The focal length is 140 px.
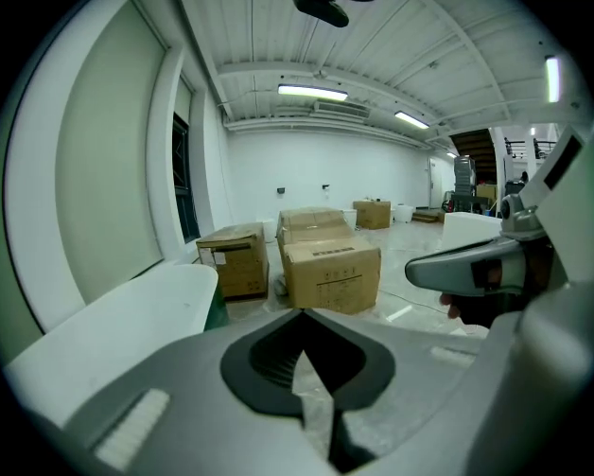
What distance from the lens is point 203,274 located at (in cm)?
50.8

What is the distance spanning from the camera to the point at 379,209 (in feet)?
9.745

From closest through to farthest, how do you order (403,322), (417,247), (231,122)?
(403,322) < (417,247) < (231,122)

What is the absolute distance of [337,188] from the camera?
3.417 m

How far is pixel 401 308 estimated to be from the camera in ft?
2.668

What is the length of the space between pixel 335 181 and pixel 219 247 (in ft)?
10.523

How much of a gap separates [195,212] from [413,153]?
6218 millimetres

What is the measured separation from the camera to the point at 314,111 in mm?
2386

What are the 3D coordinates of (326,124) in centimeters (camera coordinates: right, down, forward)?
(66.4, -256.6, 271.7)

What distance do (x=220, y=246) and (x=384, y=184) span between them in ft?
14.487

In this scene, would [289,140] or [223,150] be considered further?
[289,140]

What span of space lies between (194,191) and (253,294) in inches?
59.42

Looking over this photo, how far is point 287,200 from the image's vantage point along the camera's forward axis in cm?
322.8

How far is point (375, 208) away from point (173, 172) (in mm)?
3656

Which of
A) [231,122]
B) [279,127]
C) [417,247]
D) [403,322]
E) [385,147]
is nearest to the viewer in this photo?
[403,322]

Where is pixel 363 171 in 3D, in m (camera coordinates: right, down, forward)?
(1.781, -1.785, 3.451)

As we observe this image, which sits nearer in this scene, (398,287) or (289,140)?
(398,287)

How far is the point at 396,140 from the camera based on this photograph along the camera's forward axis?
3332mm

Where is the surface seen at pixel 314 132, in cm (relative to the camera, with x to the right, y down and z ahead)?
(41.6, -253.9, 300.9)

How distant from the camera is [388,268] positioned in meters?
1.361

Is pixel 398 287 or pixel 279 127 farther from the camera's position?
pixel 279 127

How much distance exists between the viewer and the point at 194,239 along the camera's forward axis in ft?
5.159

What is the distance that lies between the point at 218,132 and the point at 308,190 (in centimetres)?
220.4
